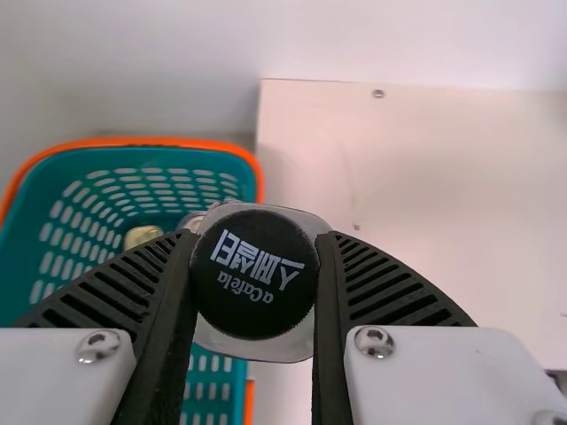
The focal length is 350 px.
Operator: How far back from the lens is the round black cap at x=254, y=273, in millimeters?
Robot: Looks like 102 mm.
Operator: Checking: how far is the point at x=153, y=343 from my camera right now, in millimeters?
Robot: Close to 75 mm.
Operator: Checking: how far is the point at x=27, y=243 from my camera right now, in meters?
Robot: 0.371 m.
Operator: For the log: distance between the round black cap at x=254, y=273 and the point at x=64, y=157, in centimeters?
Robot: Around 39.5 cm, point to point.
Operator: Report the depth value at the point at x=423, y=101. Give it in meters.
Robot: Roughly 0.500 m from the viewpoint.
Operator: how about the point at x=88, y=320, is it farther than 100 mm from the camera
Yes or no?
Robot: no
